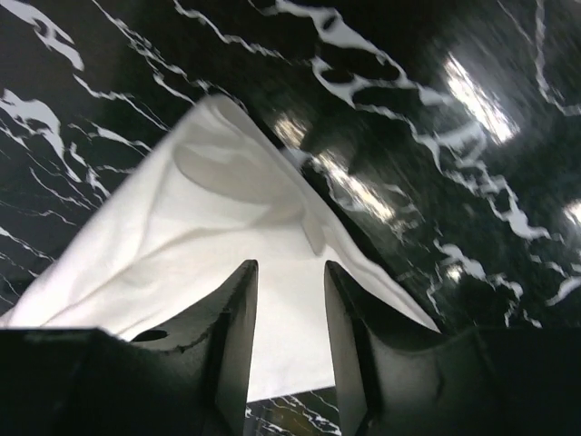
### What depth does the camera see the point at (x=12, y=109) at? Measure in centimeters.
19.1 centimeters.

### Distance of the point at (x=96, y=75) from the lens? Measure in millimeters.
167 millimeters.

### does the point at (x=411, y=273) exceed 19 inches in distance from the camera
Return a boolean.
False

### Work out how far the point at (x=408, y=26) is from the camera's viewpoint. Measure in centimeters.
12.6 centimeters.

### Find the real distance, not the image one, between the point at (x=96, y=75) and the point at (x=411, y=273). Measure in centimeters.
19.0 centimeters.

